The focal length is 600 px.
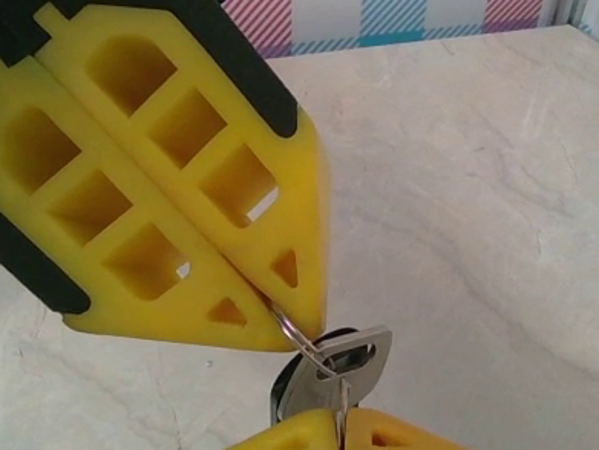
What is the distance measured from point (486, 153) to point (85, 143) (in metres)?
0.472

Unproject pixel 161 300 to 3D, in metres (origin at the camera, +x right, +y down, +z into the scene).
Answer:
(-0.022, 0.012, 0.100)

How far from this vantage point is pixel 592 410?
0.328m

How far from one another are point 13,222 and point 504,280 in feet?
1.185

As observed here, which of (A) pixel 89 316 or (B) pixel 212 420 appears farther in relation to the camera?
(B) pixel 212 420

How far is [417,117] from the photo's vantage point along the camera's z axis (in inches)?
22.32

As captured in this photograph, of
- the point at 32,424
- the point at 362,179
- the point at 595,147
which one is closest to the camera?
the point at 32,424

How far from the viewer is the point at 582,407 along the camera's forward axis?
33.0 cm

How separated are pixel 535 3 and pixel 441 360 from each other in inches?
24.27

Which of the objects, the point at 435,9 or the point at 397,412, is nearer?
the point at 397,412

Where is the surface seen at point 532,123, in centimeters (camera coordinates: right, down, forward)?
(22.1, -9.7, 55.9)

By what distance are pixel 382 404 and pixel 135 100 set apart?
275 millimetres

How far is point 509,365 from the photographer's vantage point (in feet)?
1.155

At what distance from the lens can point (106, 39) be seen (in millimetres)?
90

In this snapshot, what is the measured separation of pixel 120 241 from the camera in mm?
97

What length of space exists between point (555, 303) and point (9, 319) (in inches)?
13.63

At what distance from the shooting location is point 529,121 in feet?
1.843

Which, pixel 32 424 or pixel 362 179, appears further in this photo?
pixel 362 179

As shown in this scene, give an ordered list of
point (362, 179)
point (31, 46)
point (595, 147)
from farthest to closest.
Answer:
point (595, 147), point (362, 179), point (31, 46)

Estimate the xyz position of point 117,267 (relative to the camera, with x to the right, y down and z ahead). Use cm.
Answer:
(-3.0, 0.7, 10.0)

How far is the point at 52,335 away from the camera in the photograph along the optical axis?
0.369 meters

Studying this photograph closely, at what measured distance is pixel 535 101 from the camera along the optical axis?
1.938 ft

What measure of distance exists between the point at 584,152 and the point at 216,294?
50.7 centimetres
